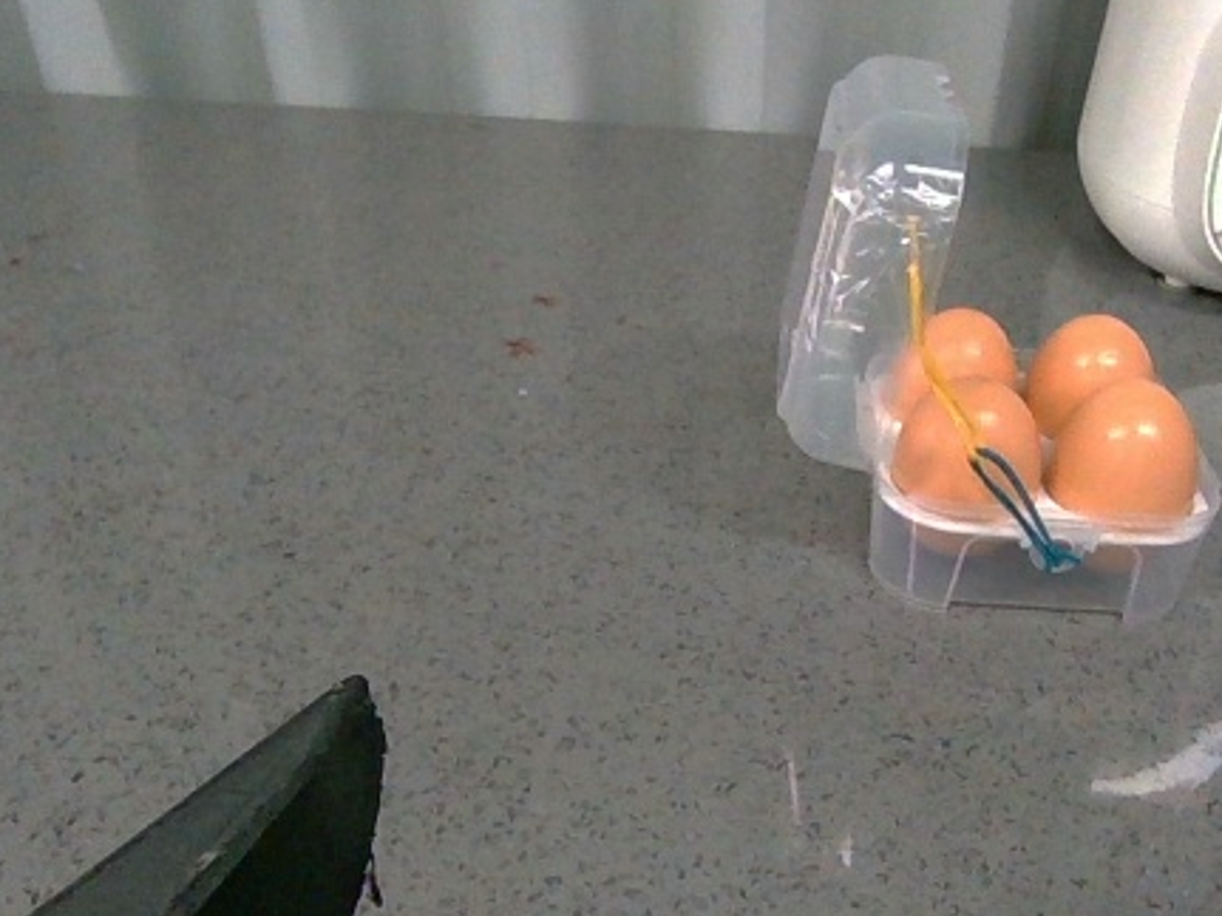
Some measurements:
Input: Estimate the egg at (1124, 452)'s real width, not how big it looks in the image.
Output: 0.039 m
